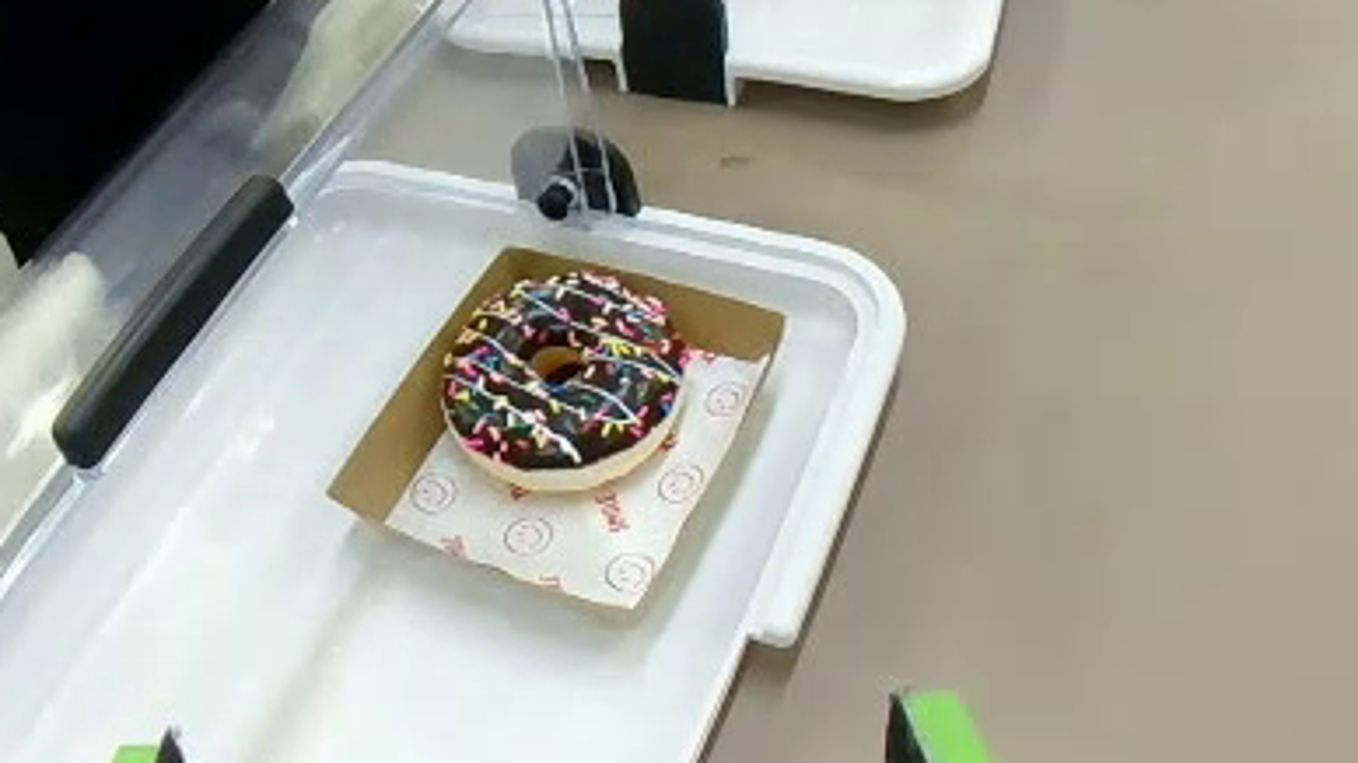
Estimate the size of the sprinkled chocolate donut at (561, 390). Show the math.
Real size ≈ 9.0 cm
Opposite edges: (446, 379), (680, 379)
Size in the image = 680 - 446 = 234 px
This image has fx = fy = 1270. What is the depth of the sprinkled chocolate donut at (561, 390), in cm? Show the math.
Depth = focal length × real size / size in the image = 1270 × 9.0 / 234 = 48.8 cm
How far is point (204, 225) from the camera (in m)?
0.344
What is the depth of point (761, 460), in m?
0.465
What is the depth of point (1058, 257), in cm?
52.0
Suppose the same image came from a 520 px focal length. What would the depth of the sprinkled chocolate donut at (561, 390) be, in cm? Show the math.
Depth = focal length × real size / size in the image = 520 × 9.0 / 234 = 20.0 cm
